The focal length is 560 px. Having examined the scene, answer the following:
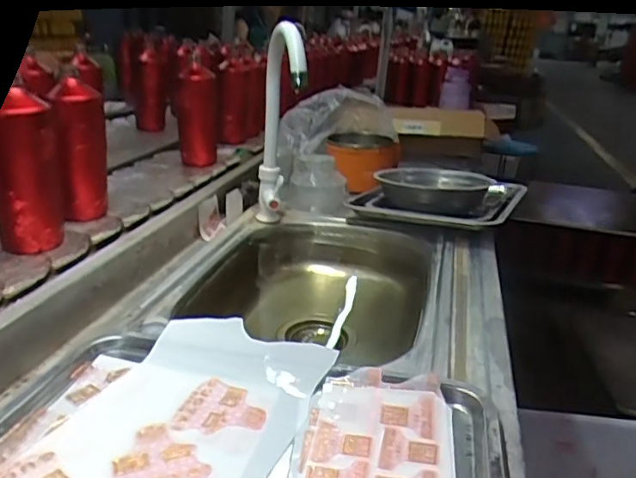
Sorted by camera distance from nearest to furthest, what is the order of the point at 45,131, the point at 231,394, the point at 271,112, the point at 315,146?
the point at 231,394 → the point at 45,131 → the point at 271,112 → the point at 315,146

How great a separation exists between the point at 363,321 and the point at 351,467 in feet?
1.374

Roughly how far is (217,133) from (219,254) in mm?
480

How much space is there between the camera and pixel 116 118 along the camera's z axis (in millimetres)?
1464

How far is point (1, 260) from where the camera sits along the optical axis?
0.686 metres

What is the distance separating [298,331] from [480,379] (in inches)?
10.56

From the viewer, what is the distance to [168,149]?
120.1cm

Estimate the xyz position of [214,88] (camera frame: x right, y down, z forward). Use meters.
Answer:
(-0.207, -0.302, 1.124)

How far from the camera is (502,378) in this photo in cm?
52.4

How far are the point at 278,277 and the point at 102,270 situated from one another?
0.267 m

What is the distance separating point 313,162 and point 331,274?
22.3cm

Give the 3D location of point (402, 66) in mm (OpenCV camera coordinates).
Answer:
(318, -648, 2110)

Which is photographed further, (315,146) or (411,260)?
(315,146)

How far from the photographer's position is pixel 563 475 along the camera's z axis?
1.163m

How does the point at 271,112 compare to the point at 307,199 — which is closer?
the point at 271,112

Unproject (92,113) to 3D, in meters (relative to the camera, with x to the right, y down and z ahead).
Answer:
(-0.318, -0.178, 0.791)

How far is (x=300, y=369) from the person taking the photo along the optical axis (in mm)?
516

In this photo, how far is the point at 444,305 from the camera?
2.151ft

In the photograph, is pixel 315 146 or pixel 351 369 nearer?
pixel 351 369

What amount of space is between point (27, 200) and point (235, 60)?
754mm

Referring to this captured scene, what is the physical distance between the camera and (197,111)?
3.629 ft

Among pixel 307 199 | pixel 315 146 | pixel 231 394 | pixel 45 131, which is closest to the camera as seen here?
pixel 231 394

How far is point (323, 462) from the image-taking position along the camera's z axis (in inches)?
16.65
